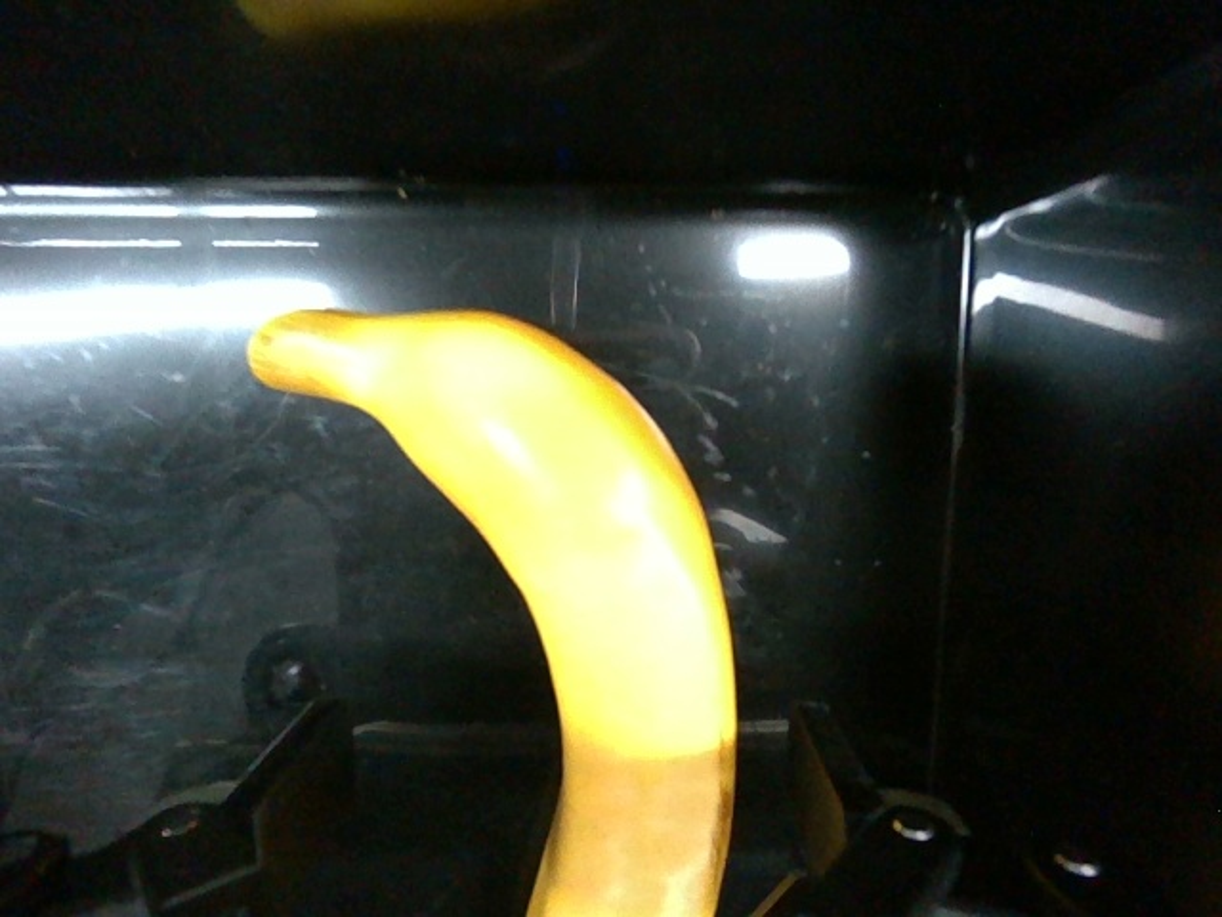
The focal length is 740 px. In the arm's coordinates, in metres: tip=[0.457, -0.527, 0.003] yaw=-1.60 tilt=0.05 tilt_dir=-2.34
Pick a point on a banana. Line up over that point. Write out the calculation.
Banana: at (545, 453)
Going straight down, the gripper lands at: (570, 746)
Offset right in the picture: about -0.002 m
Offset up in the picture: about 0.069 m
Picture right, in the arm's axes = (cos(yaw), sin(yaw)) = (cos(-1.60), sin(-1.60)) = (-0.029, -1.000)
Picture up, in the arm's axes = (-sin(yaw), cos(yaw)) = (1.000, -0.029)
Move = offset right * picture right + offset up * picture up = -0.002 * (-0.029, -1.000) + 0.069 * (1.000, -0.029) = (0.069, 0.000) m
Target = tip + move = (0.457, -0.527) + (0.069, 0.000) = (0.526, -0.527) m
Distance to move = sqrt(0.069^2 + 0.000^2) = 0.069 m
Lined up before moving (within 0.02 m)? 0.069 >= 0.02, so no
